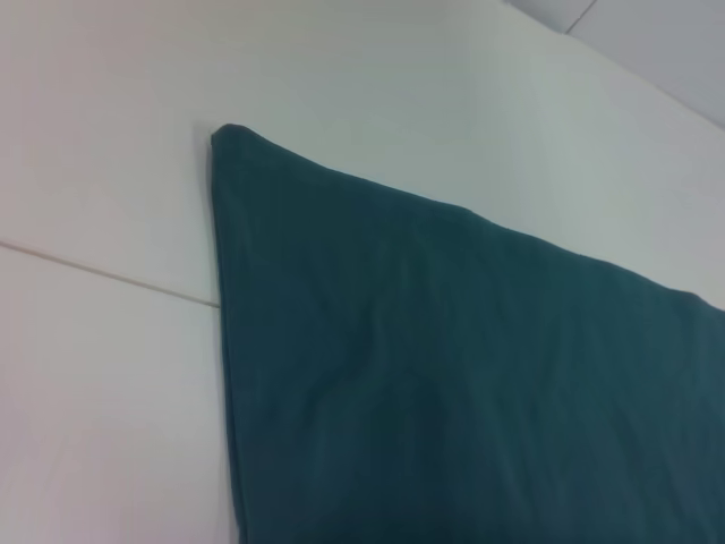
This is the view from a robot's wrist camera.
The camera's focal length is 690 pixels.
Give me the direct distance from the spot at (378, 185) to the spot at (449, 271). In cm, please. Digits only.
7.0

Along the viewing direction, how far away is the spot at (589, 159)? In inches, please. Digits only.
25.5

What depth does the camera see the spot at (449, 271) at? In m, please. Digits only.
0.416

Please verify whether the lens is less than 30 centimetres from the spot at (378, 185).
no

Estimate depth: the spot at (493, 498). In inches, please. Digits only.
12.7

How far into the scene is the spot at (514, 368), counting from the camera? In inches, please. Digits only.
15.5

